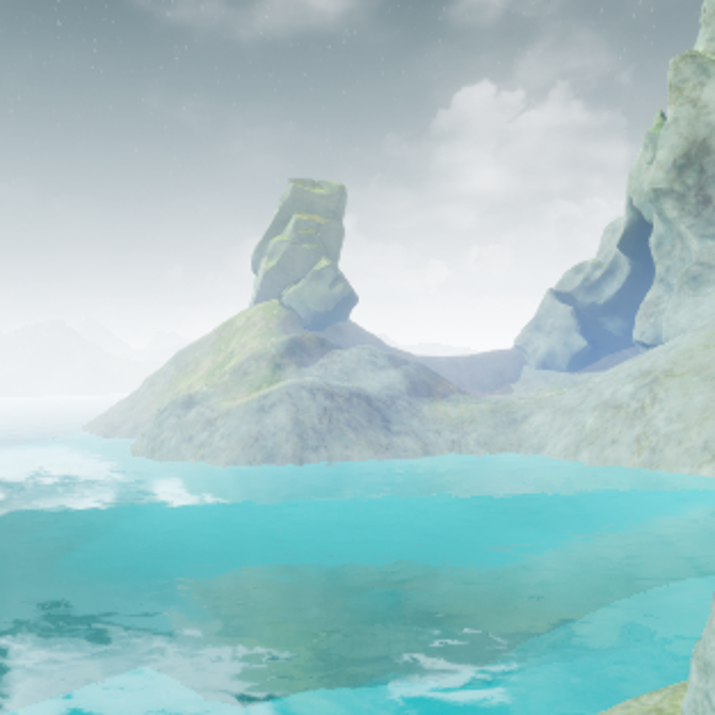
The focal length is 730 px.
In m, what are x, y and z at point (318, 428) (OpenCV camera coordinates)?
(-2.53, 4.31, 43.44)

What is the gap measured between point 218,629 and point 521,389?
44.9 meters

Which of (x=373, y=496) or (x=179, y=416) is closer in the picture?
(x=373, y=496)

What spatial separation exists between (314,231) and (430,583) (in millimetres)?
49376

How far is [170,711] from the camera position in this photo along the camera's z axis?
1175 cm

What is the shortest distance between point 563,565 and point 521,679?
16.9m

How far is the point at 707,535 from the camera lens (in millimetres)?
30621

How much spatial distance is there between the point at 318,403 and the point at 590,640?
2753cm

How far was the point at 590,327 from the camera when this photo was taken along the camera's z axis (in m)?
69.8

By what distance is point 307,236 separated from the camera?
7485 centimetres

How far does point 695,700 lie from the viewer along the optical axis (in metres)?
7.94

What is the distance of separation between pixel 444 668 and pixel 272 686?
744cm

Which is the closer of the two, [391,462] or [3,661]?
[3,661]

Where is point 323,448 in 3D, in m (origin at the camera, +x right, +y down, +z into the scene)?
(-2.20, 5.39, 42.37)

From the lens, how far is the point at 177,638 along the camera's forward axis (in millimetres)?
29973

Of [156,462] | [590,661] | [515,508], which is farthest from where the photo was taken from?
[156,462]

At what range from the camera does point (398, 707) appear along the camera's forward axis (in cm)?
1188

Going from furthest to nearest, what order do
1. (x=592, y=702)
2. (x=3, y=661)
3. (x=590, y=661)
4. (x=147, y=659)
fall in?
(x=3, y=661), (x=147, y=659), (x=590, y=661), (x=592, y=702)

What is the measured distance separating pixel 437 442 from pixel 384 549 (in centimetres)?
1204

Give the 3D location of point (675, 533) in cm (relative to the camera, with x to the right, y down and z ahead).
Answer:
(1280, 729, 3142)

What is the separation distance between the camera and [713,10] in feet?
187

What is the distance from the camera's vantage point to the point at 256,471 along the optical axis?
134ft
